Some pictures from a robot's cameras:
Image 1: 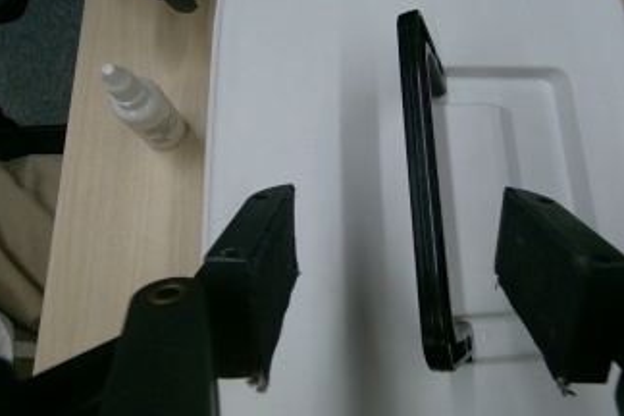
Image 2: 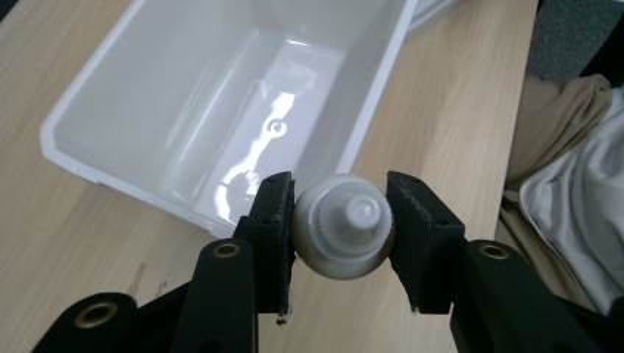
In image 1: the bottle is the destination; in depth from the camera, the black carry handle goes farther
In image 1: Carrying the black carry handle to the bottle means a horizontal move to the left in the frame.
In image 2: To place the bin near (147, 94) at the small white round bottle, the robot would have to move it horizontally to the right in the image.
